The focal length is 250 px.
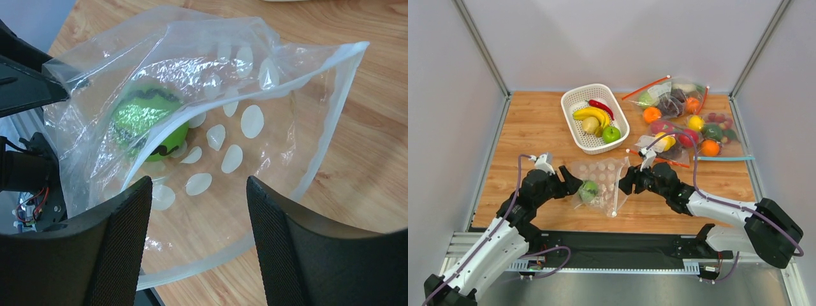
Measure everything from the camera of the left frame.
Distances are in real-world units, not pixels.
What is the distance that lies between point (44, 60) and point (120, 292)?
24.7 centimetres

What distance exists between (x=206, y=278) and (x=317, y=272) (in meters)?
0.206

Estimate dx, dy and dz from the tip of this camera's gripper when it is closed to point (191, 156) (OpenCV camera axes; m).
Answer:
(-0.010, -0.015, 0.133)

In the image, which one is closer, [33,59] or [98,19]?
[33,59]

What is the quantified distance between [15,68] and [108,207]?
0.503 feet

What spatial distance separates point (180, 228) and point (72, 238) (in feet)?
0.712

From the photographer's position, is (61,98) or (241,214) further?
(241,214)

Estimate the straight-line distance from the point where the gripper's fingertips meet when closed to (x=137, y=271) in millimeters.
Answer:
57

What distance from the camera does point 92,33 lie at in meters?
0.459

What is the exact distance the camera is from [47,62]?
0.786 ft

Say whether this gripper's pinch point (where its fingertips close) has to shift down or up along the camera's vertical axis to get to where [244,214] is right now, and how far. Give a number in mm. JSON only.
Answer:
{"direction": "down", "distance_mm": 40}

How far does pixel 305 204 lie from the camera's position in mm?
211

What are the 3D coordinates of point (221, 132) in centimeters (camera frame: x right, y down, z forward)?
(2.2, -2.1, 26.8)

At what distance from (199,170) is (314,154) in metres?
0.117

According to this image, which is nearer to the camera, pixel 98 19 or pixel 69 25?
pixel 98 19

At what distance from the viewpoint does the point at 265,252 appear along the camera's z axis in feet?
0.364

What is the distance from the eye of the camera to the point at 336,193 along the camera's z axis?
0.657ft

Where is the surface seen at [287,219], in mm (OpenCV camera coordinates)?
(30, 23, 85)

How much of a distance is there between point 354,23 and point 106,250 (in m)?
0.265

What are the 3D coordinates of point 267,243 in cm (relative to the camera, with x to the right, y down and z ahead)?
(2.9, 4.0, 10.8)

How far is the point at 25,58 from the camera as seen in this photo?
9.54 inches

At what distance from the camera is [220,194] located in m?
0.254

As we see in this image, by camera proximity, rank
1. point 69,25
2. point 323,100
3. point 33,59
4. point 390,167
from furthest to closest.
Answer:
point 69,25, point 33,59, point 323,100, point 390,167

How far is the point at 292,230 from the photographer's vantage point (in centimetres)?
7.9

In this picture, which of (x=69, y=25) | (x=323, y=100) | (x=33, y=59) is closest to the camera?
(x=323, y=100)

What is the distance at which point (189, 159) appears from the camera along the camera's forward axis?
0.283 m

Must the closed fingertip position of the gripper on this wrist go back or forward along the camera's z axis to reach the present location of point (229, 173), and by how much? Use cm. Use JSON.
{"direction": "forward", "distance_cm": 10.4}
